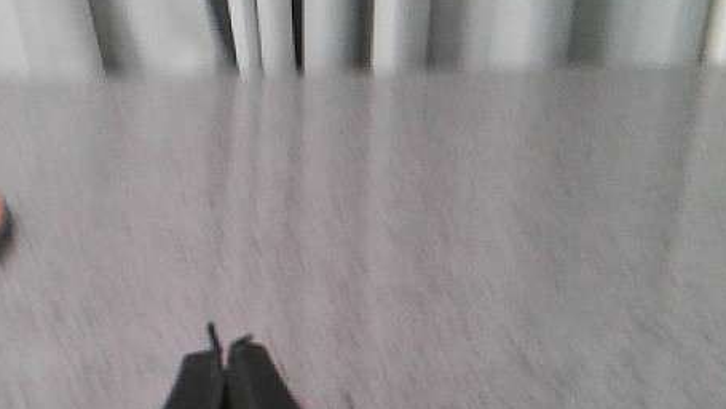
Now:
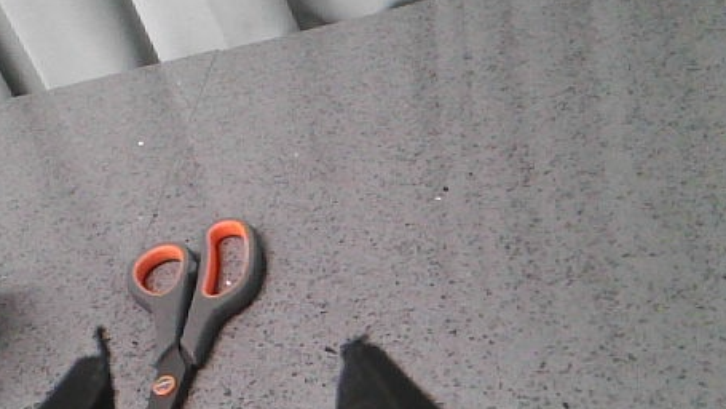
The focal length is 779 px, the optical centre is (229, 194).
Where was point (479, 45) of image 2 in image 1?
[267, 104]
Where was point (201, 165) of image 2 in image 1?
out of view
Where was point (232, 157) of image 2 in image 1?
[4, 152]
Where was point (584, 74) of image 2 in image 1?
[352, 135]
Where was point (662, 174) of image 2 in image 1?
[403, 209]
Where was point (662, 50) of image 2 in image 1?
[419, 128]
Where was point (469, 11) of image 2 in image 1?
[265, 81]
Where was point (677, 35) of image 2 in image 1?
[433, 121]
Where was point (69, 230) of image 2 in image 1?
out of view
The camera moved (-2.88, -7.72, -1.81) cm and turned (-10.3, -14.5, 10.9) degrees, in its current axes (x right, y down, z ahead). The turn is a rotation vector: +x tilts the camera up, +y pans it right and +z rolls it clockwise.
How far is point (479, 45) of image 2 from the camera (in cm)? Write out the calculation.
Same point in image 1: (267, 104)
Lens distortion: small
With the camera's turn undone = (267, 104) rotated by (10.3, 14.5, -10.9) degrees = (443, -76)
Parallax in y = -76 − 45 = -121 px
Pixels from centre = -76 − 194 = -270 px
Depth = (focal length × move down − pixels from centre × move ahead) / parallax = (779 × (-7.72) − (-270) × (-1.81)) / (-121) = (-6013.88 − 488.7) / (-121) = -6502.58 / (-121) = 53.7 cm
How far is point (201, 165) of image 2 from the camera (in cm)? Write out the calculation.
Same point in image 1: out of view, so can't triangulate
Depth by eye ≈ 53.1 cm
